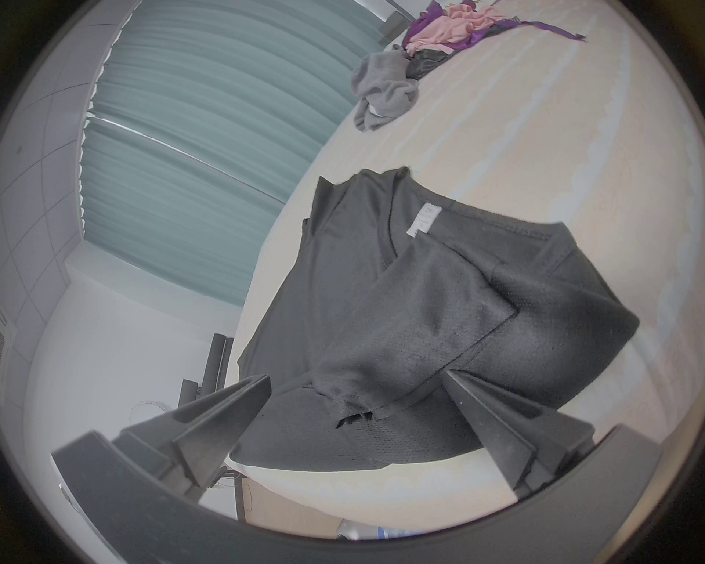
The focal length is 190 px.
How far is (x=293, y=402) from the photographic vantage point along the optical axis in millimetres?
193

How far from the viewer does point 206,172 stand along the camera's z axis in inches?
48.68

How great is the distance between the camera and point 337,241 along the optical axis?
26.1cm

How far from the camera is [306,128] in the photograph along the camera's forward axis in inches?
46.90

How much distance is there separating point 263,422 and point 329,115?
1.735 meters

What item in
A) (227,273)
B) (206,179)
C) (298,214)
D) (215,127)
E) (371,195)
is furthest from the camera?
(227,273)

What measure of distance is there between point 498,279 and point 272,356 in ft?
1.094

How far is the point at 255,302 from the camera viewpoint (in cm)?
68.9

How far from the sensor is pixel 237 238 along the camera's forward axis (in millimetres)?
1755

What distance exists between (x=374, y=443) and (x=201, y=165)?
200.4 centimetres

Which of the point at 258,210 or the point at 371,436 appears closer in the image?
the point at 371,436

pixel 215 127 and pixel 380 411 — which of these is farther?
pixel 215 127

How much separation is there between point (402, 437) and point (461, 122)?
28.4 centimetres

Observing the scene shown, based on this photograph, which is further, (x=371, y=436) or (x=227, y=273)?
(x=227, y=273)

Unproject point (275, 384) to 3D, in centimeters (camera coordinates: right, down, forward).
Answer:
(-11.6, 15.5, 25.5)

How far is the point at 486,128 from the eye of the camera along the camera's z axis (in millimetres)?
124

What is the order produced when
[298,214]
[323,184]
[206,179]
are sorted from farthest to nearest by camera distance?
1. [206,179]
2. [298,214]
3. [323,184]

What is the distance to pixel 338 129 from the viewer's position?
899 millimetres

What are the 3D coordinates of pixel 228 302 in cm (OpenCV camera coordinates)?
(-176.3, 28.7, 240.8)

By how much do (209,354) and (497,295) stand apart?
2559 millimetres

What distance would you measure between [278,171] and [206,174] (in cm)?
65.8

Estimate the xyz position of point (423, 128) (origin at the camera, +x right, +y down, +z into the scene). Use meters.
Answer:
(0.097, -0.207, 0.205)

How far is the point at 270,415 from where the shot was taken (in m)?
0.227
